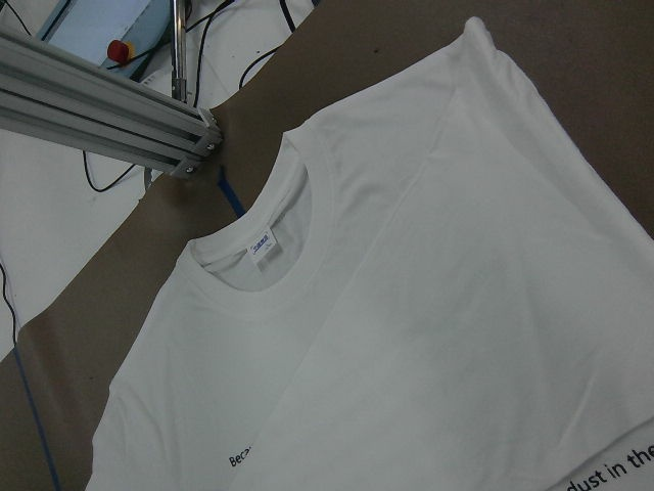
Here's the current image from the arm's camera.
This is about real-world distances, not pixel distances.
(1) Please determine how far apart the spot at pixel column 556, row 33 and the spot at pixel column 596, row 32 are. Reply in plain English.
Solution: Somewhere around 2.4cm.
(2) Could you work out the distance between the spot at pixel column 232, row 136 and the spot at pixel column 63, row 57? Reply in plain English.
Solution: Estimated: 15.7cm.
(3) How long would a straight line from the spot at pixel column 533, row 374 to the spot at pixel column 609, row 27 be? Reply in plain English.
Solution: Somewhere around 23.1cm.
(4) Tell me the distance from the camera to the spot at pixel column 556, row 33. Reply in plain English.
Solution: The depth is 32.0cm.
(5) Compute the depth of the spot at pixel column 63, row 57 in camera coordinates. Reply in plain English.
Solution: 32.8cm, roughly.
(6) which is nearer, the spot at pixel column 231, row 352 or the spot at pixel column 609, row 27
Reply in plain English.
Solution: The spot at pixel column 609, row 27 is closest.
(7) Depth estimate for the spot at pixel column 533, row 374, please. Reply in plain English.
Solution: Somewhere near 30.8cm.
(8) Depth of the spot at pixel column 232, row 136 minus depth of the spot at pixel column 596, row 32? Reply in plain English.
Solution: The spot at pixel column 232, row 136 is 14.5cm farther back.
